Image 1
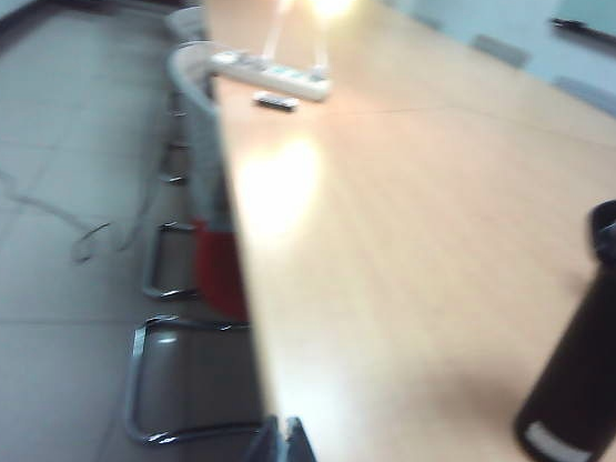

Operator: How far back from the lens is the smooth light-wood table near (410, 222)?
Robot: 69.6 cm.
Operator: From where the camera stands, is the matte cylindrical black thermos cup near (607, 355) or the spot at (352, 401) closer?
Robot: The matte cylindrical black thermos cup near (607, 355).
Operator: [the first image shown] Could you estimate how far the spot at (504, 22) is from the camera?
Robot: 411.5 cm.
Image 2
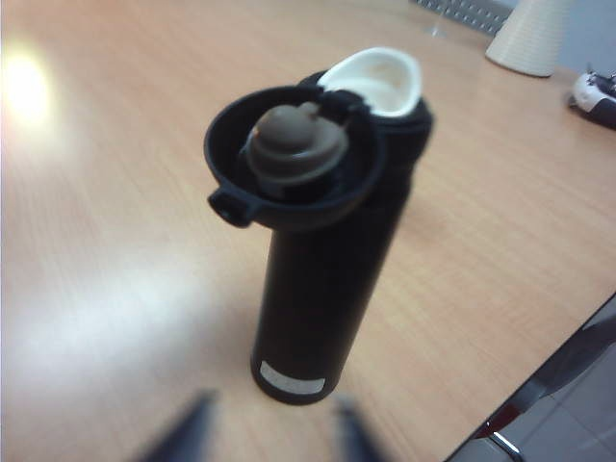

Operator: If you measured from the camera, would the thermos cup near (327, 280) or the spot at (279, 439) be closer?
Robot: The thermos cup near (327, 280).
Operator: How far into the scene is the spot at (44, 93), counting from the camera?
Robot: 53.9 cm.
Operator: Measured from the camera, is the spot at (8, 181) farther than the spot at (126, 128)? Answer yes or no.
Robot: No.
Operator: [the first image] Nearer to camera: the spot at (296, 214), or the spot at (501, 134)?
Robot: The spot at (296, 214).
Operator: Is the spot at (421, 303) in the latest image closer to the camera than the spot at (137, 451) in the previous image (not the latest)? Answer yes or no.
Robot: Yes.
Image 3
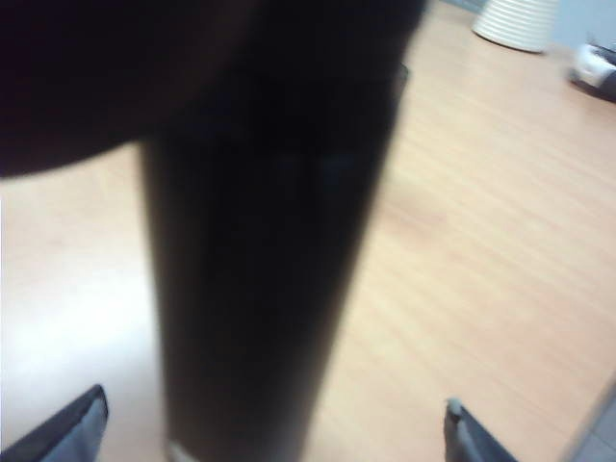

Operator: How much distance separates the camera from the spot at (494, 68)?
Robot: 79.9 cm.
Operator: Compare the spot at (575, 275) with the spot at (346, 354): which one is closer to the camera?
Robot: The spot at (346, 354).
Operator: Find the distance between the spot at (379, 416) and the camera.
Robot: 22.0 cm.
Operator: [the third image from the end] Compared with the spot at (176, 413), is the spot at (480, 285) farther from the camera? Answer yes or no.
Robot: No.
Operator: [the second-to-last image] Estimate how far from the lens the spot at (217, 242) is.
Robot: 39.2 cm.
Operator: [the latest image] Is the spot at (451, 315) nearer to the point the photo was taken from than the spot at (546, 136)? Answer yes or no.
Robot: Yes.
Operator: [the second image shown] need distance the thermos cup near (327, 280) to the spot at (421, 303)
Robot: 19.1 cm.
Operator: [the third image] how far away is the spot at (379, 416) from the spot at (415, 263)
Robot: 12.9 cm.
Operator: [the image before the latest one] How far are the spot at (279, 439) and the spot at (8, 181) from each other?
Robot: 34.0 cm.
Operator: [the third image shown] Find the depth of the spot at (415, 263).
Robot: 32.0 cm.
